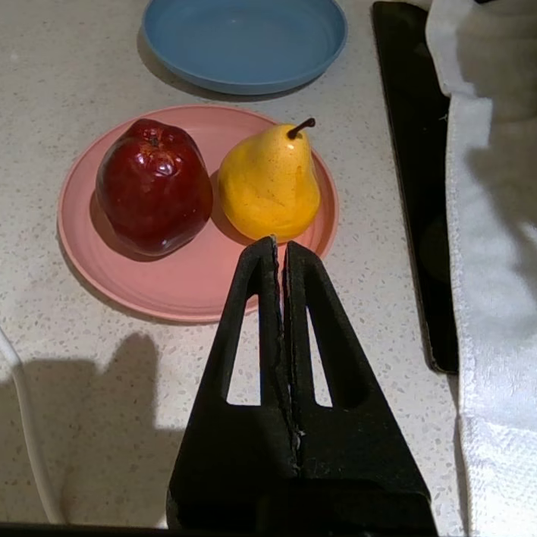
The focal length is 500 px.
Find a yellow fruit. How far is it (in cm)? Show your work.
Pixel: (266, 175)
Opposite edges: (219, 185), (315, 178)
Apparent size = sqrt((315 - 219)**2 + (185 - 178)**2) = 96 px
Real size ~ 6.3 cm
Depth = focal length * real size / apparent size = 500 * 6.3 / 96 = 32.8 cm
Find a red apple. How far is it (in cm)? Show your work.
Pixel: (155, 198)
Opposite edges: (123, 134), (186, 242)
Apparent size = sqrt((186 - 123)**2 + (242 - 134)**2) = 125 px
Real size ~ 7.7 cm
Depth = focal length * real size / apparent size = 500 * 7.7 / 125 = 30.8 cm
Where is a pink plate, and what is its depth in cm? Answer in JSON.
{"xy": [172, 287], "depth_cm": 33.6}
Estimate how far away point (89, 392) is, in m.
0.301
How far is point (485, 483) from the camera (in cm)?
27.7
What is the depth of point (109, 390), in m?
0.302
